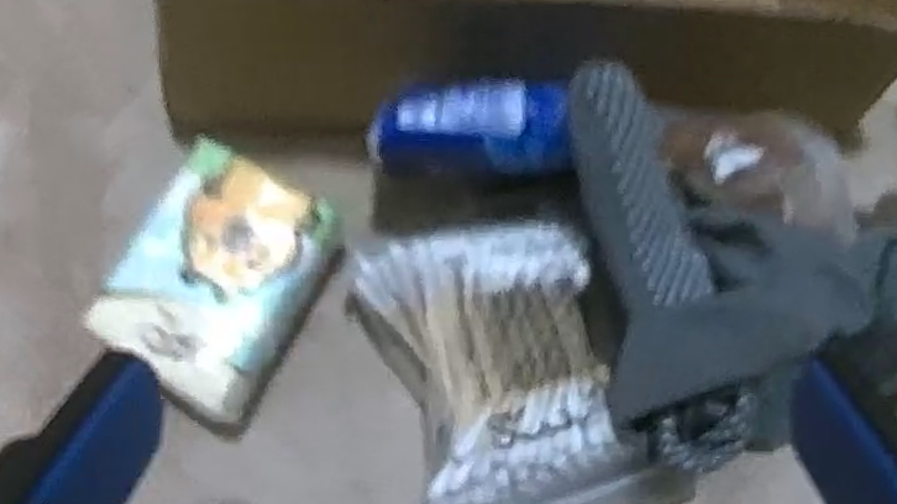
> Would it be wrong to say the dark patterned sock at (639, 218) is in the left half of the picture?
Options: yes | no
yes
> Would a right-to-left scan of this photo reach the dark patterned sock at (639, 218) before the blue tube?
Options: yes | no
yes
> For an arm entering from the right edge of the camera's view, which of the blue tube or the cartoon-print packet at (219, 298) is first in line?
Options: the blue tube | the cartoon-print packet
the blue tube
